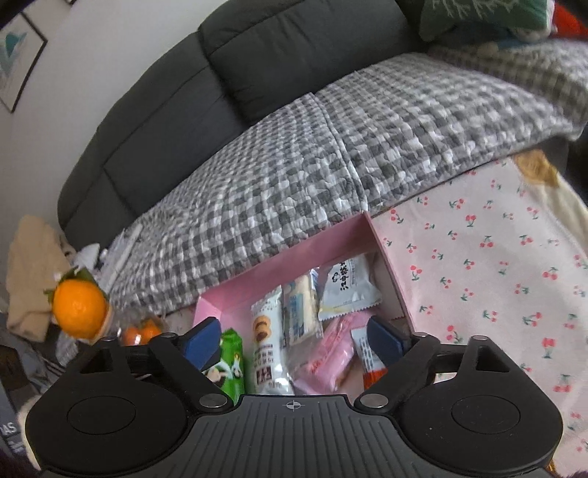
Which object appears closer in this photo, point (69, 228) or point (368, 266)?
point (368, 266)

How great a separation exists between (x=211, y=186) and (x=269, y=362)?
39.1 centimetres

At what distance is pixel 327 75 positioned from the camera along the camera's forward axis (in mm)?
582

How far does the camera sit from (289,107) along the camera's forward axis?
610 millimetres

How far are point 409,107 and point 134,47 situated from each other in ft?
3.403

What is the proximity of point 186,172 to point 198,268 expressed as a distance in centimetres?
51.9

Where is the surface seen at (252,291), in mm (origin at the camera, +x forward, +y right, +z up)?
(349, -54, -49)

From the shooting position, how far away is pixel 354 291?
0.794 ft

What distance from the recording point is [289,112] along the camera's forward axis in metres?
0.594

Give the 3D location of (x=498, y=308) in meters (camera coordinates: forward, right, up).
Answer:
(0.178, 0.169, -0.045)

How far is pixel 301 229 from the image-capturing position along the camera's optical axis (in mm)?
328

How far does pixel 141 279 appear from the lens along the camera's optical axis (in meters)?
0.461

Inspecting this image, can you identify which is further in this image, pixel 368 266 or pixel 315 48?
pixel 315 48

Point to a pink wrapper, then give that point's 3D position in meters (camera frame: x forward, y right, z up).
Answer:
[327,353], at (0.219, 0.028, -0.084)

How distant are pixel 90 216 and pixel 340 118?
1090 mm

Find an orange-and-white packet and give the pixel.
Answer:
(368, 353)

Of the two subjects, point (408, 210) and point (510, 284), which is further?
point (408, 210)

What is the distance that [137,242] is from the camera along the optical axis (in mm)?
721

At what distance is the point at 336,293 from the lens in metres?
0.254
